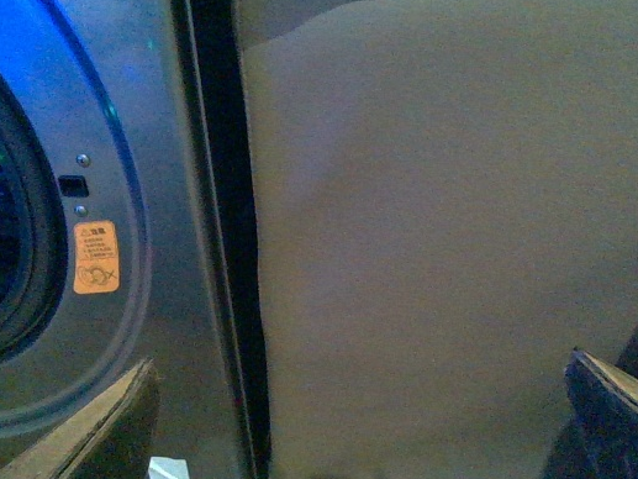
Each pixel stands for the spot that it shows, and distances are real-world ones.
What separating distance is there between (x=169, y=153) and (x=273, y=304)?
0.131 m

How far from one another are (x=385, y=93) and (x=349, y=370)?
210 millimetres

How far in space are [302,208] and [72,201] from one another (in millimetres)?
146

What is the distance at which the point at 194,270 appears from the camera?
32.3cm

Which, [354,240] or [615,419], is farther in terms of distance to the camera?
[354,240]

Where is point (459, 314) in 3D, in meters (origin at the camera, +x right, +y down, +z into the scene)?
(0.097, 0.052, 0.340)

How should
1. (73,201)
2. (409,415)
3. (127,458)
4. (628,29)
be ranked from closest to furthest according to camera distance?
(127,458)
(628,29)
(73,201)
(409,415)

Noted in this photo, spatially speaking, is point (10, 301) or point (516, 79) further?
point (10, 301)

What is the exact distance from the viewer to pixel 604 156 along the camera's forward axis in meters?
0.280

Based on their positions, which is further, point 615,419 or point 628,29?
point 628,29

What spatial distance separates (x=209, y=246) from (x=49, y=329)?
0.506ft

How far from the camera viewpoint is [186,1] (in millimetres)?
255

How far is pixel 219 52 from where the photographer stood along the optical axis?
0.931 feet

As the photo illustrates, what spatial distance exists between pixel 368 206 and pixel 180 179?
0.115 meters

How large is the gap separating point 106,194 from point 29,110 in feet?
0.204

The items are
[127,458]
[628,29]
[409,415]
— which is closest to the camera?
[127,458]

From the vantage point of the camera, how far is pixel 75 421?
0.078 meters

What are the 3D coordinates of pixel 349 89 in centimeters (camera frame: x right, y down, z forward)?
(1.7, -8.3, 27.4)

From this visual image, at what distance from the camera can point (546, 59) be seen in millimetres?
259

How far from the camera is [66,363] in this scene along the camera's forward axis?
37.9 cm

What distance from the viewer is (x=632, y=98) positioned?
0.264 metres

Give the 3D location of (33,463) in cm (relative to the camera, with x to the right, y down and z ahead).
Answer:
(-4.1, 3.3, 6.9)

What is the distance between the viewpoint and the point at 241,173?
12.80 inches
